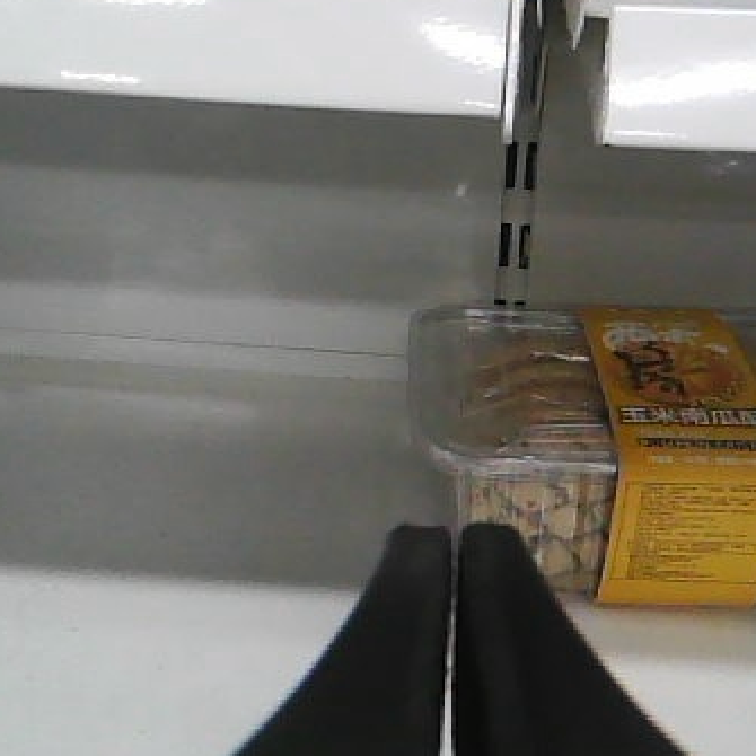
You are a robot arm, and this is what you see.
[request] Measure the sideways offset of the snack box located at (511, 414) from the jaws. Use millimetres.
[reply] 28 millimetres to the right
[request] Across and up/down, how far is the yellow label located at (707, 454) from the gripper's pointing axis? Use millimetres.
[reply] 106 millimetres to the right and 142 millimetres down
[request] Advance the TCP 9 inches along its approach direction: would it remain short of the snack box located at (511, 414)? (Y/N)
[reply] Y
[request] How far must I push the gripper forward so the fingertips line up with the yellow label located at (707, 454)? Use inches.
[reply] 11.9 inches
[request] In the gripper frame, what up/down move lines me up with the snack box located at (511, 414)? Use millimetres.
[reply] 143 millimetres down
